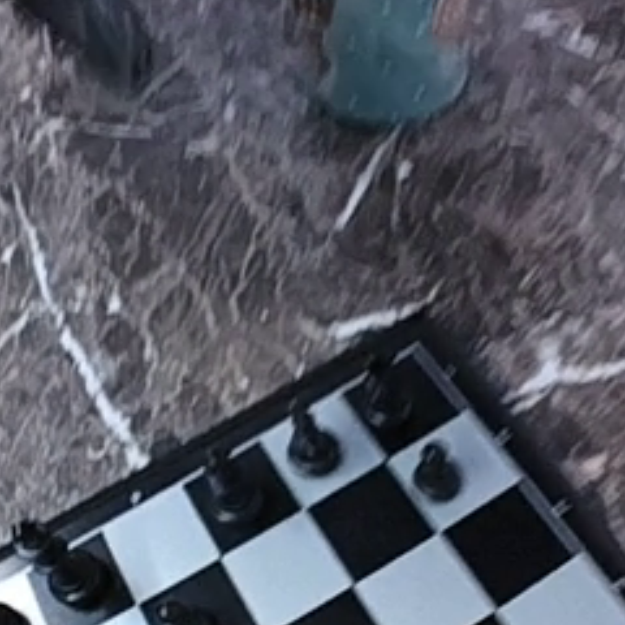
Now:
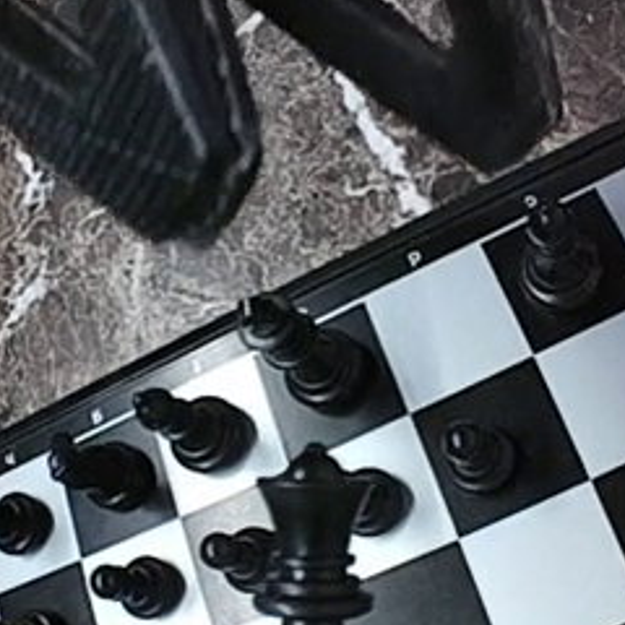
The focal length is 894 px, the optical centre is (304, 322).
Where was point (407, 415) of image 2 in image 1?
[135, 605]
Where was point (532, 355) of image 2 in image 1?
[219, 558]
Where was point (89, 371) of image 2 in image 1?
out of view
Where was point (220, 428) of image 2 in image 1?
[4, 624]
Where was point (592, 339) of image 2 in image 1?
[260, 543]
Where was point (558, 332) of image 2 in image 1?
[236, 540]
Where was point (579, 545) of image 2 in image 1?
out of view
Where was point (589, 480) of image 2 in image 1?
out of view
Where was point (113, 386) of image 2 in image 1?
out of view
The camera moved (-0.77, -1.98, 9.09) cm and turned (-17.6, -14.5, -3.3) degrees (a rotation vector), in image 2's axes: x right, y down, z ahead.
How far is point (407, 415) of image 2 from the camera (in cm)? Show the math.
Match in image 1: (135, 605)
Lens distortion: too large to triangulate
Depth by eye ≈ 20.4 cm
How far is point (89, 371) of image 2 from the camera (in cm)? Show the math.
Match in image 1: out of view, so can't triangulate
Depth by eye ≈ 26.4 cm
